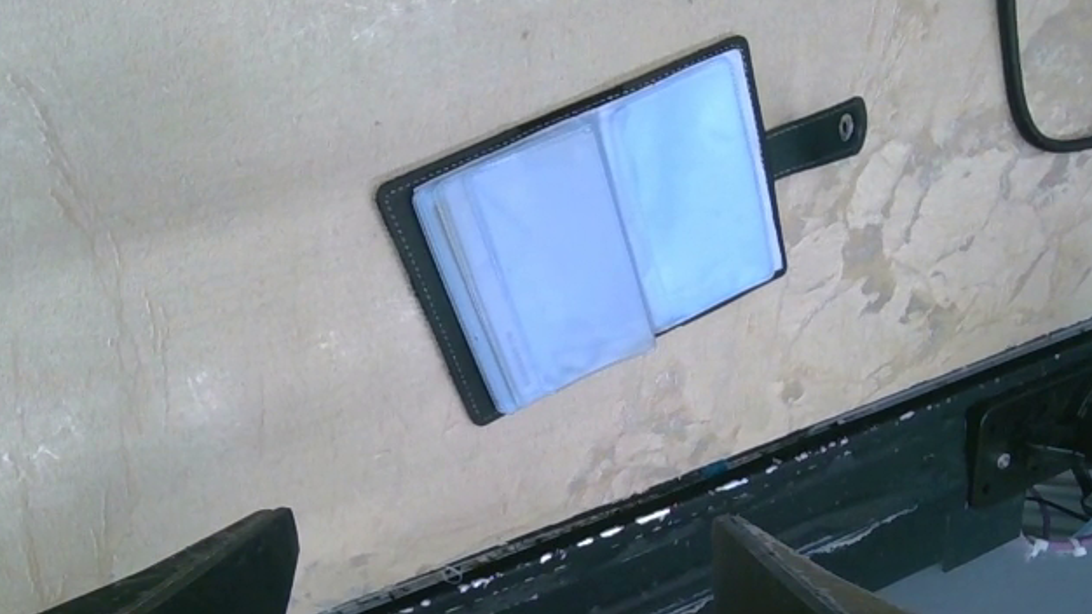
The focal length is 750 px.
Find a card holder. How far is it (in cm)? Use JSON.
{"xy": [586, 227], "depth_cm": 28.8}
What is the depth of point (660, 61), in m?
0.287
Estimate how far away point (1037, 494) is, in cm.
47.4
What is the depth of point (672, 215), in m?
0.302
